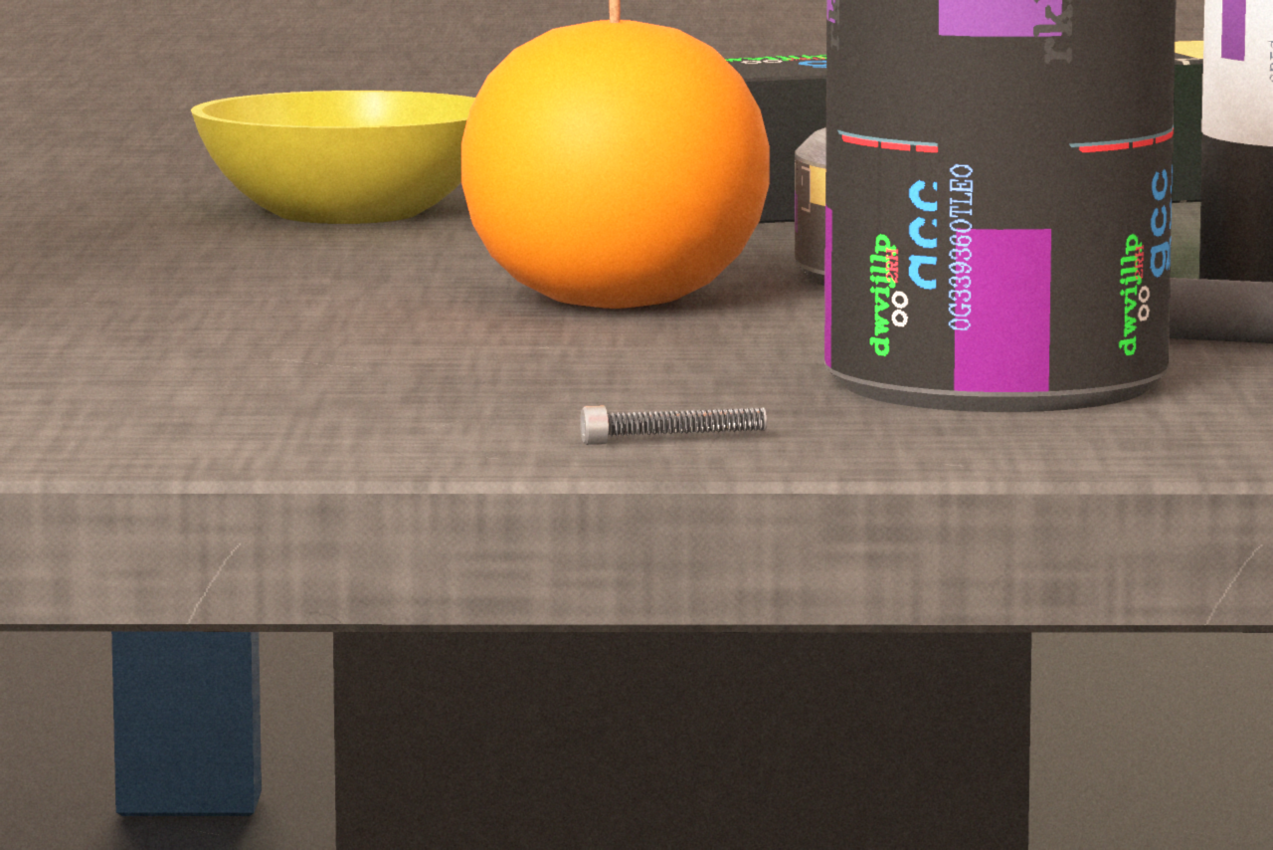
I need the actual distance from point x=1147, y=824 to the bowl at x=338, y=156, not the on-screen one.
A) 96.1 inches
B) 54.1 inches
A) 96.1 inches
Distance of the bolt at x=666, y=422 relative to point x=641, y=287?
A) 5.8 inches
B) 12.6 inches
A) 5.8 inches
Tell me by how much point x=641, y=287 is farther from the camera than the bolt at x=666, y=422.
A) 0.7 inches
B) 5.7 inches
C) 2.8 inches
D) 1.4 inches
B) 5.7 inches
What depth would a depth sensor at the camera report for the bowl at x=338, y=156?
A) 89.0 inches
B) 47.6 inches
B) 47.6 inches
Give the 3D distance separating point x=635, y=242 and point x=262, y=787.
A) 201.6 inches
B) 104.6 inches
B) 104.6 inches
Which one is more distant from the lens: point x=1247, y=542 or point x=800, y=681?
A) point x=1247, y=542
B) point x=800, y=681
B) point x=800, y=681
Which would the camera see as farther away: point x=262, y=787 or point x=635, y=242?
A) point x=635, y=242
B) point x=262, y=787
B) point x=262, y=787
